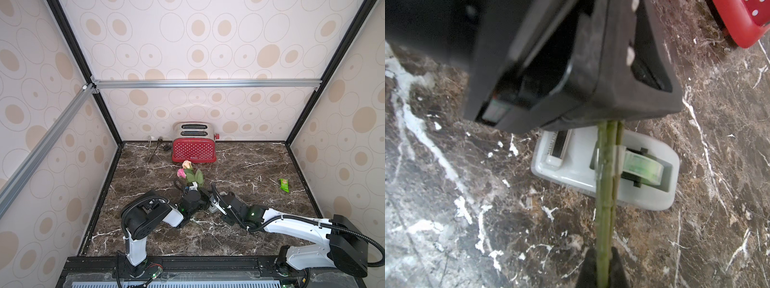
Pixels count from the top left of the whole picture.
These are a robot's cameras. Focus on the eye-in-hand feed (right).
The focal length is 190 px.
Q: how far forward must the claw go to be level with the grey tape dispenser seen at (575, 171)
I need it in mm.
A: 56 millimetres
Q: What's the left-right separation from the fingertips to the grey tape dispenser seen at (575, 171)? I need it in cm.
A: Left: 2.1 centimetres
